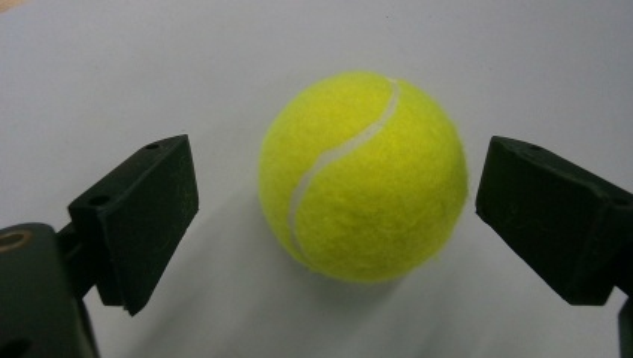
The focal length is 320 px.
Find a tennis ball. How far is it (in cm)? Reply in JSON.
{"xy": [363, 190], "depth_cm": 7.8}
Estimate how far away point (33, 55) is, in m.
0.142
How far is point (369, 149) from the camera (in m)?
0.079
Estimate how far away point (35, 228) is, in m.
0.062
